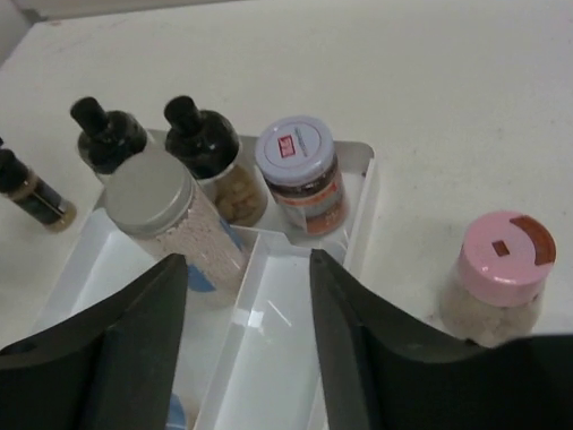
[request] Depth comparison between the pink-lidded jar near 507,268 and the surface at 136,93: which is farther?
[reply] The surface at 136,93
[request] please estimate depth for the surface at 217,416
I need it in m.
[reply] 0.342 meters
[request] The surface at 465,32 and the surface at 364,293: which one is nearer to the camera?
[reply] The surface at 364,293
